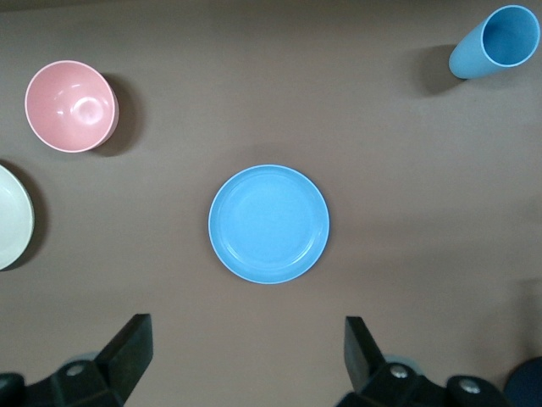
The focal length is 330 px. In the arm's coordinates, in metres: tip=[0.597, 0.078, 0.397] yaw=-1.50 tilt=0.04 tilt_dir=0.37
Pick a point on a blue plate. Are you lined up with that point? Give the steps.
Blue plate: pixel (268, 216)
Where the gripper would land: (267, 222)
Error right in the image ≈ 0.001 m
Error up in the image ≈ 0.010 m
Image right, in the arm's axes = (cos(yaw), sin(yaw)) = (cos(-1.50), sin(-1.50)) = (0.071, -0.997)
Image up, in the arm's axes = (-sin(yaw), cos(yaw)) = (0.997, 0.071)
Move = error right × image right + error up × image up = 0.001 × (0.071, -0.997) + 0.010 × (0.997, 0.071) = (0.010, 0.000) m
New position = tip + move = (0.597, 0.078) + (0.010, 0.000) = (0.607, 0.078) m
Length of the move = √(0.010² + 0.000²) = 0.010 m
Lined up (within 0.02 m)? 0.010 < 0.02, so yes
